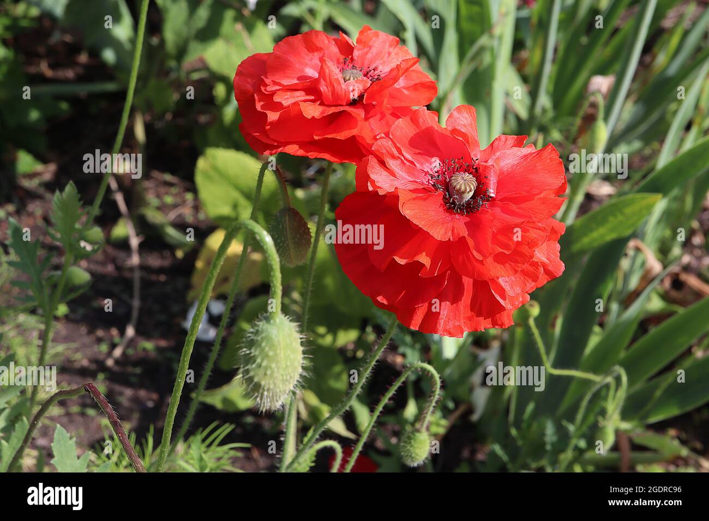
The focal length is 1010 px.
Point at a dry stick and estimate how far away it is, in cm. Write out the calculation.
Pixel: (135, 273)
Edge pixels: (111, 174), (114, 364)
Size in the image = sqrt((114 - 111)^2 + (364 - 174)^2) = 190 px
Actual size ≈ 10.6 cm
Depth = focal length * actual size / size in the image = 1010 * 10.6 / 190 = 56.3 cm
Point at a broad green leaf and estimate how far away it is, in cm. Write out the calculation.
Pixel: (581, 317)
Edge pixels: (546, 410), (616, 240)
Size in the image = sqrt((616 - 546)^2 + (410 - 240)^2) = 184 px
Actual size ≈ 8.2 cm
Depth = focal length * actual size / size in the image = 1010 * 8.2 / 184 = 45.0 cm
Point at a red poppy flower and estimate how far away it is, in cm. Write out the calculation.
Pixel: (451, 224)
Edge pixels: (339, 256), (564, 191)
Size in the image = sqrt((564 - 339)^2 + (256 - 191)^2) = 234 px
Actual size ≈ 6.8 cm
Depth = focal length * actual size / size in the image = 1010 * 6.8 / 234 = 29.4 cm
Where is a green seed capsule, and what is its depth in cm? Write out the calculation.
Pixel: (271, 360)
Edge pixels: (267, 410), (275, 313)
Size in the image = sqrt((275 - 267)^2 + (410 - 313)^2) = 97 px
Actual size ≈ 2.7 cm
Depth = focal length * actual size / size in the image = 1010 * 2.7 / 97 = 28.1 cm
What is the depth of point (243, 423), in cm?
51.0
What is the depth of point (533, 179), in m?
0.297
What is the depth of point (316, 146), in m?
0.301
